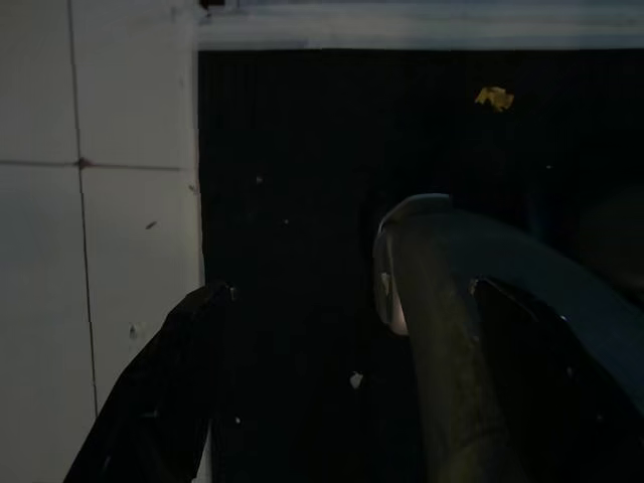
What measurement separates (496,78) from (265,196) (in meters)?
0.32

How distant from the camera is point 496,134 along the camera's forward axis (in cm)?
50.8

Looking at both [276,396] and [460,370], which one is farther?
[276,396]

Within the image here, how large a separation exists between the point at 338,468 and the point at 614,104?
23.87 inches

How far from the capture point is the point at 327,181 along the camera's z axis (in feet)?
1.72

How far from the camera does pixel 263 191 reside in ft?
1.73

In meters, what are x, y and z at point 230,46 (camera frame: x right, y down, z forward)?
(-0.115, -0.235, 0.493)

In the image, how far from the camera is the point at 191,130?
1.669 ft

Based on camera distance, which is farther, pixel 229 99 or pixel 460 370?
pixel 229 99

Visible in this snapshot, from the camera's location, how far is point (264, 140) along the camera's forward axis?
0.51 meters

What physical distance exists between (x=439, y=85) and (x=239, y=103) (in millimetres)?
245

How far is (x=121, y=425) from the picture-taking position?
0.06m

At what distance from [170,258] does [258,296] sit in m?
0.13

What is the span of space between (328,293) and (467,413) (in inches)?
17.44

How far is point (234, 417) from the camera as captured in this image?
56.7cm

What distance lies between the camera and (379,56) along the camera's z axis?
0.49m

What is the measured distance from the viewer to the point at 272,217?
533mm

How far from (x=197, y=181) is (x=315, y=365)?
0.29m

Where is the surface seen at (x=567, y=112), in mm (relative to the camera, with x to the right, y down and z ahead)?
(299, -159, 505)

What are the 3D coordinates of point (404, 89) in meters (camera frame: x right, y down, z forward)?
(0.095, -0.185, 0.500)
